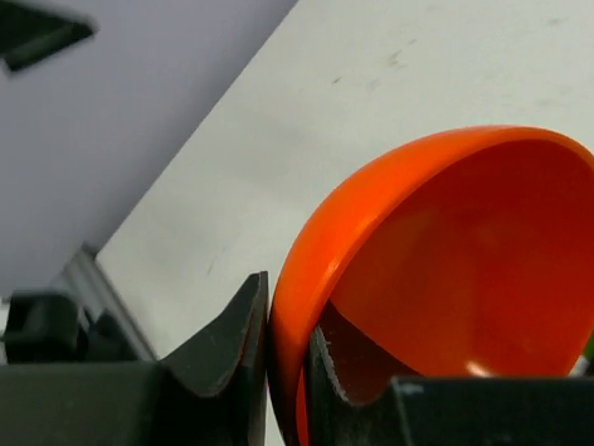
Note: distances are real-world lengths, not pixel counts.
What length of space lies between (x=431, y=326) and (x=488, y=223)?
0.140 ft

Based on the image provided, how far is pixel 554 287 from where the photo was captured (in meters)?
0.160

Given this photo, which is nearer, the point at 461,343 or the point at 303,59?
the point at 461,343

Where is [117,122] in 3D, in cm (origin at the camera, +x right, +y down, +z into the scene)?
(-28.6, -16.0, 77.8)

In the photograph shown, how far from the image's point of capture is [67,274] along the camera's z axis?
80.4 centimetres

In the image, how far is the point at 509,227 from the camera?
0.522 feet

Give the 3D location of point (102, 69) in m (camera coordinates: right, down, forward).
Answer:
(-0.295, -0.232, 0.734)

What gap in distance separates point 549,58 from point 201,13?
54.0cm

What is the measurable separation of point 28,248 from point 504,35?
0.732m

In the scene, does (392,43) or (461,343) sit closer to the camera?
(461,343)

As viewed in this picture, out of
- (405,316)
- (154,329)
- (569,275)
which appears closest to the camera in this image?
(569,275)

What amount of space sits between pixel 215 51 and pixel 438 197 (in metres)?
0.750

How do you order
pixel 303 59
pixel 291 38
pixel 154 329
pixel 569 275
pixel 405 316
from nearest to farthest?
pixel 569 275
pixel 405 316
pixel 154 329
pixel 303 59
pixel 291 38

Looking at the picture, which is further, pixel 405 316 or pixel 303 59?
pixel 303 59

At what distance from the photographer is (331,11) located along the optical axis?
755 millimetres

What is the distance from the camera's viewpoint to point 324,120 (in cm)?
63.1

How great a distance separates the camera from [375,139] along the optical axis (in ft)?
1.832

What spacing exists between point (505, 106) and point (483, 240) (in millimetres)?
359

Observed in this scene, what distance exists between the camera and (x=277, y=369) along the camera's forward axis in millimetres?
108

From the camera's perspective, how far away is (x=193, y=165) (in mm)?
765

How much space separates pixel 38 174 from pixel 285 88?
39.5 centimetres

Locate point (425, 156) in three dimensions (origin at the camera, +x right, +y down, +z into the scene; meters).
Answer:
(0.029, -0.015, 0.112)

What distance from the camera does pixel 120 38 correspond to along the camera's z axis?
73.2cm
